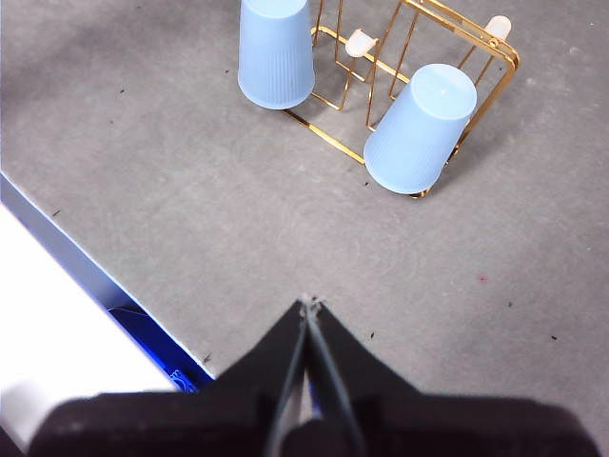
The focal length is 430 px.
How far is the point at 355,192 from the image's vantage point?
18.75 inches

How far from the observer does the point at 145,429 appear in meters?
0.05

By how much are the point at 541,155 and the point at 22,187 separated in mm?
575

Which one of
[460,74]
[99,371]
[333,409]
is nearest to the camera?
[333,409]

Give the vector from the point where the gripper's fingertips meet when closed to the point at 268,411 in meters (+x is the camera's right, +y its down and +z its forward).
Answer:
(-0.007, 0.003, -0.067)

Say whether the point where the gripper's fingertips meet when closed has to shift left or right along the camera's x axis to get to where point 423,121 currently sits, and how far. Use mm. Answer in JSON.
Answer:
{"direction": "right", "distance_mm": 90}

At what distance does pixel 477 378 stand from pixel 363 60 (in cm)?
38.3

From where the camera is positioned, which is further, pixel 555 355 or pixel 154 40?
pixel 154 40

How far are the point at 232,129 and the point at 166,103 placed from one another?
0.274ft

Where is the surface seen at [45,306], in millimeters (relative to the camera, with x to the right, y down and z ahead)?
(-258, 77, 418)

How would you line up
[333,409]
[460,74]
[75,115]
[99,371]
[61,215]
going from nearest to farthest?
[333,409], [460,74], [99,371], [61,215], [75,115]

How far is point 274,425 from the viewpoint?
74mm

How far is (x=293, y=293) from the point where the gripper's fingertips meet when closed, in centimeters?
30.5

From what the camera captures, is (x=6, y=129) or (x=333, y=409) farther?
(x=6, y=129)

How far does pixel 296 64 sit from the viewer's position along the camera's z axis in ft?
1.31

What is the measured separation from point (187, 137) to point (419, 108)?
0.27 metres

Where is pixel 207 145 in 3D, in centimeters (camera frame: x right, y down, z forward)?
(-11.7, -9.2, 48.2)

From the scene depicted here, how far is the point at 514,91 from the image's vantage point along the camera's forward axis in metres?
0.53

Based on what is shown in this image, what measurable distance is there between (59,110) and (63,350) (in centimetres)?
26.2

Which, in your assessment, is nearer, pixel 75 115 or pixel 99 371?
pixel 99 371

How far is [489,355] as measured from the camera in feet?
1.41

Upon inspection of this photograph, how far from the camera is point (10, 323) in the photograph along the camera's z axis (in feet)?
1.34

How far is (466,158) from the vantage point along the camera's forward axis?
498 mm

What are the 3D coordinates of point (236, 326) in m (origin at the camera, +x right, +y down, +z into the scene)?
(-0.074, 0.097, 0.421)

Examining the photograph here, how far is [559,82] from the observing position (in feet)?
1.77

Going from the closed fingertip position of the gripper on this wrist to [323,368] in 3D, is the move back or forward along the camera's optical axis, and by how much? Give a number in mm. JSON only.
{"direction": "back", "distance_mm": 38}

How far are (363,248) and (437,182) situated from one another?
0.385ft
